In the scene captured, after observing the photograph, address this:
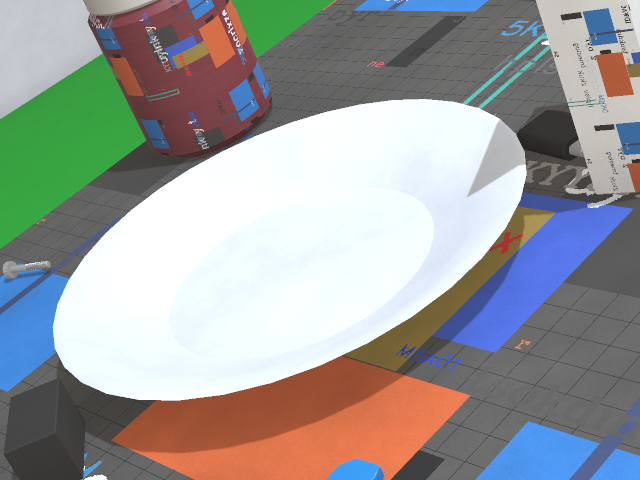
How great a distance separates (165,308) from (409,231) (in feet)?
0.40

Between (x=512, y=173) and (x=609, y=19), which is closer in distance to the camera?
(x=609, y=19)

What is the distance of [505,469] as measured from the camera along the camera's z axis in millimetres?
436

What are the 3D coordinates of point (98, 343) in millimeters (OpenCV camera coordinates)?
(-99, 46, 574)

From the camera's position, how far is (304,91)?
2.540 feet

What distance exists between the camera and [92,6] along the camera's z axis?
71.5 cm

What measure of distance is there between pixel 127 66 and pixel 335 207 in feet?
0.56

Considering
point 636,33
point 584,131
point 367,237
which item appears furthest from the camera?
point 367,237

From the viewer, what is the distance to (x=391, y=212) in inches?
23.75

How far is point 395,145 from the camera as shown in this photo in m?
0.64

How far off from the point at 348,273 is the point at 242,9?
265.0cm

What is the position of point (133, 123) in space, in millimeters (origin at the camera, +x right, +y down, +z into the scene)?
(-401, -251, 2778)

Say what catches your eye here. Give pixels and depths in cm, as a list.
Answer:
- bolt [14, 268]: 70.1 cm
- plug [552, 135]: 59.5 cm

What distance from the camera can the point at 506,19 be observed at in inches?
29.62

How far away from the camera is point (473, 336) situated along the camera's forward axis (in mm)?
505

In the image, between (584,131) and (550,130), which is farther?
(550,130)

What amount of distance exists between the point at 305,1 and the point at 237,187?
2422 mm

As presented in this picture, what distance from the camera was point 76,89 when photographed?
310.9 centimetres
